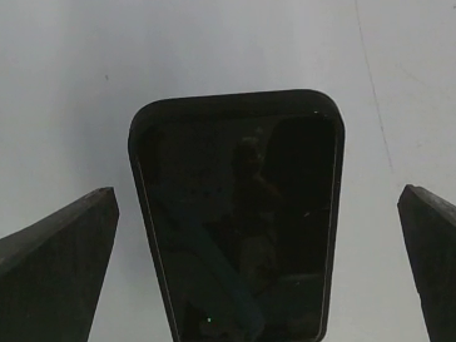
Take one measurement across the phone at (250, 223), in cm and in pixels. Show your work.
Physical span ~ 7.4 cm
Edges: (147, 232), (336, 217)
Span in pixels = sqrt((336 - 147)**2 + (232 - 217)**2) = 190 px
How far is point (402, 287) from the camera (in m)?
0.329
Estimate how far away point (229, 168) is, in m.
0.172
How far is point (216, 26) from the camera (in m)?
0.347
